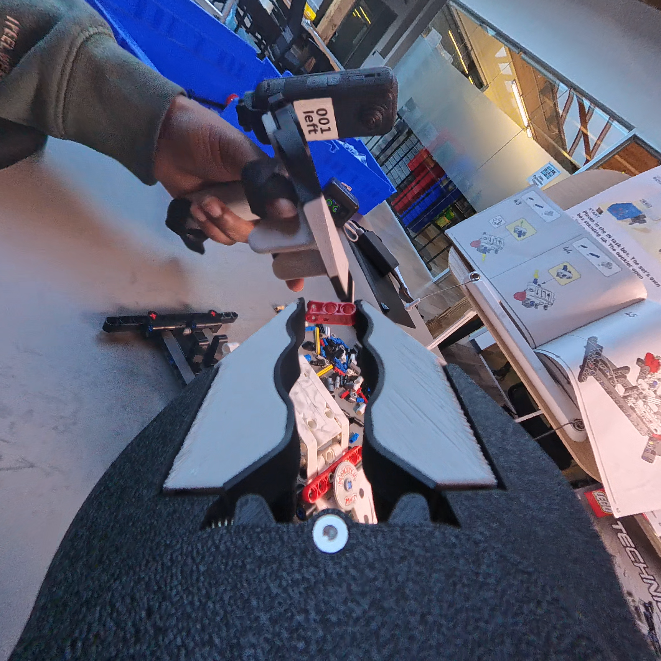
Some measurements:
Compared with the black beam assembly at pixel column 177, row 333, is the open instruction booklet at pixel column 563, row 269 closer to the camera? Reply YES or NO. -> NO
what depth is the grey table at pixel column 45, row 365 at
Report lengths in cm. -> 17.4 centimetres.
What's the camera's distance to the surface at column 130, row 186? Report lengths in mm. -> Roughly 298 millimetres from the viewpoint.
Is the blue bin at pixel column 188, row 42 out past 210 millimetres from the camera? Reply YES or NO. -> YES
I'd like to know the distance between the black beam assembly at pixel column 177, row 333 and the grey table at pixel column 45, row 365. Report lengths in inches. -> Estimated: 3.0 inches.
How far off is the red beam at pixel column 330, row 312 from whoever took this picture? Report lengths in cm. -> About 13.7 centimetres.
